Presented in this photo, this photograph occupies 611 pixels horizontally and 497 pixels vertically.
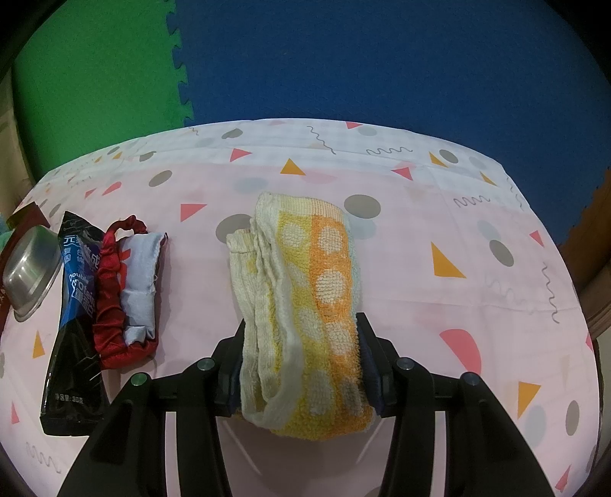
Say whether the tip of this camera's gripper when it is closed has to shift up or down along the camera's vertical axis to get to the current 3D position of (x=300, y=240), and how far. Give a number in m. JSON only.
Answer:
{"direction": "up", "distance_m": 0.045}

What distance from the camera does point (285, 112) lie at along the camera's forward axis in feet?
1.03

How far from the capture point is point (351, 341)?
0.09 metres

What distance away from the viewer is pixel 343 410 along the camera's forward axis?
0.247ft

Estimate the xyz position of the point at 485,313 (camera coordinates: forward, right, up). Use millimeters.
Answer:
(121, 123, -37)

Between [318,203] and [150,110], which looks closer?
[318,203]

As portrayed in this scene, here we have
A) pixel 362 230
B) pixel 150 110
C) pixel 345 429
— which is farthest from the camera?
pixel 150 110

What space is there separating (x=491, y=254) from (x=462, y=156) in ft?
0.67

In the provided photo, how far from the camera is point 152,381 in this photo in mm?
63

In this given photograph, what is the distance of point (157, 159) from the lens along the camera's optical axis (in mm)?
258

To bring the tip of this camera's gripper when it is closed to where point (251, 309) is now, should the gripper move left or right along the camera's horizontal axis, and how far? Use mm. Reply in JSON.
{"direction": "left", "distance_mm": 25}

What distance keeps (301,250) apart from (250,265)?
0.03m

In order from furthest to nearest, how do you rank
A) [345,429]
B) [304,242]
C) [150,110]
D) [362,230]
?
1. [150,110]
2. [362,230]
3. [304,242]
4. [345,429]

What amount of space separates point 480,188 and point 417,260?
183mm

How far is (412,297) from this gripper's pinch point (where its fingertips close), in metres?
0.07

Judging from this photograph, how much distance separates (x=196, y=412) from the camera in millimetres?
52

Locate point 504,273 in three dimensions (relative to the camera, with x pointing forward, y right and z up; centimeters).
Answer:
(14.3, 16.7, -1.2)

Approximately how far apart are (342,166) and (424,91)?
0.21 metres

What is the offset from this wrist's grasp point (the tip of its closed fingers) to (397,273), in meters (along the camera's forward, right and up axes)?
(0.013, 0.059, 0.027)

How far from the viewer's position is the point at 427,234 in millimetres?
166

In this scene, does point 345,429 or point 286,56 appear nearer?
point 345,429

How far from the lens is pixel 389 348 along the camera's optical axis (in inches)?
3.40

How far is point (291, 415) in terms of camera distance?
7.1 cm

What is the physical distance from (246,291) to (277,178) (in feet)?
0.44

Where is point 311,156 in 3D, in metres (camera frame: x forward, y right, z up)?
(0.241, 0.008, 0.112)

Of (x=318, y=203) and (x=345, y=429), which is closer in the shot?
(x=345, y=429)

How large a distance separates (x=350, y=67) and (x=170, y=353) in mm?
382
